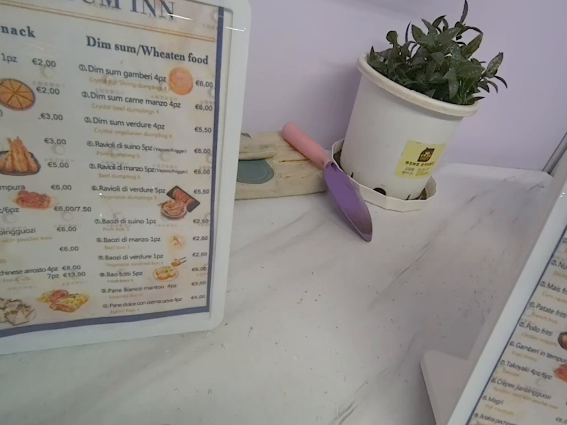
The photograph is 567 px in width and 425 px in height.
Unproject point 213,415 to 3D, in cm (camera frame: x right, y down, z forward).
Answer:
(-4.5, 12.6, 25.0)

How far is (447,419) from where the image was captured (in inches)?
8.61

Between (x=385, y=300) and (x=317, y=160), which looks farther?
(x=317, y=160)

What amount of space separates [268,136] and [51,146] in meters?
0.363

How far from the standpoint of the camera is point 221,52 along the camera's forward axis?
225 millimetres

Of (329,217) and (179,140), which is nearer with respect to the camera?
(179,140)

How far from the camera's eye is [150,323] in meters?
0.281

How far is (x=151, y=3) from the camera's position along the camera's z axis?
20.7cm

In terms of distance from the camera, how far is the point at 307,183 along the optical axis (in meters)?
0.487

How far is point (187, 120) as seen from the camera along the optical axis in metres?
0.234

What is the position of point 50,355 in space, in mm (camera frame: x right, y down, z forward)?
(-152, 89, 265)

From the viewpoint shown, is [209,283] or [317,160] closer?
[209,283]

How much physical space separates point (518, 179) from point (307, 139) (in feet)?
1.505

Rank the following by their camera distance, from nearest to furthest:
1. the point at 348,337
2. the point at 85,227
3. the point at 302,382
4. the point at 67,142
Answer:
the point at 67,142 < the point at 85,227 < the point at 302,382 < the point at 348,337

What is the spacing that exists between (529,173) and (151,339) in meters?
0.777

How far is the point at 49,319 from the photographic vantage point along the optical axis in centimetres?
25.9

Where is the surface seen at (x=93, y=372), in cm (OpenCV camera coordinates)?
(-12.4, 10.0, 26.1)

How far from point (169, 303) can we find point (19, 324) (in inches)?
3.43

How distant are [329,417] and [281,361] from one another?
2.09 inches

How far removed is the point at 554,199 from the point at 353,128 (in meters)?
0.358

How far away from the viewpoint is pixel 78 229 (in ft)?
0.793

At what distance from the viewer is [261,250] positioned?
387 millimetres

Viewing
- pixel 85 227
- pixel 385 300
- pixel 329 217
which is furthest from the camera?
pixel 329 217
